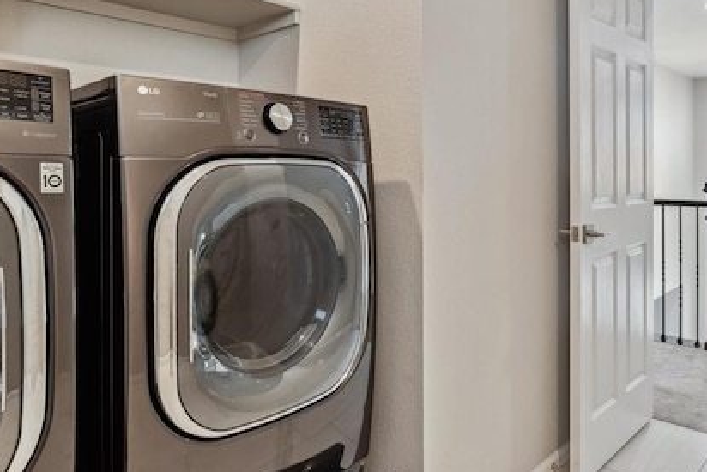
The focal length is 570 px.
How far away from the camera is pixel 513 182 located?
1.96 m

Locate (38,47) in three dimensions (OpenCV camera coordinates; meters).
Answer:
(-0.92, -0.55, 1.60)

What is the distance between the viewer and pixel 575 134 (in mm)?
2016

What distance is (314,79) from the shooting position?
6.06ft

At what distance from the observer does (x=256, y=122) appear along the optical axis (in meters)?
1.24

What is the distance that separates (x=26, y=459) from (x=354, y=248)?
0.82 metres

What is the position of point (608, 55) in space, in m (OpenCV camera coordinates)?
(1.00, -0.71, 2.19)

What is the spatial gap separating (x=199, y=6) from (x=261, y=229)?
3.06ft

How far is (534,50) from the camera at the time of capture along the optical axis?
6.68 feet

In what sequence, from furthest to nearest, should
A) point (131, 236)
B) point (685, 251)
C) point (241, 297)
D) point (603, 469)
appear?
point (685, 251)
point (603, 469)
point (241, 297)
point (131, 236)

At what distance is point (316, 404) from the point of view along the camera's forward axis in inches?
55.9

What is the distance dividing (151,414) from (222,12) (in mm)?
1325

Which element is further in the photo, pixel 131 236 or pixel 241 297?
pixel 241 297

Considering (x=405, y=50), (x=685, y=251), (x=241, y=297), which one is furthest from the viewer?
(x=685, y=251)

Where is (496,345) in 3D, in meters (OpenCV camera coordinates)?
(0.47, 0.36, 1.92)

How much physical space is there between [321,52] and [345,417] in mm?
1112

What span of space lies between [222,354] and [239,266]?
187 mm

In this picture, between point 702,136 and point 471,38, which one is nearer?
point 471,38

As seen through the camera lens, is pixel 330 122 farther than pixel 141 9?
No

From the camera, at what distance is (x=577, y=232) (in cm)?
204

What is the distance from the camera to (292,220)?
1.35 m

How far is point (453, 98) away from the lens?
1673 mm

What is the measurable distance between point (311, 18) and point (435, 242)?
856mm
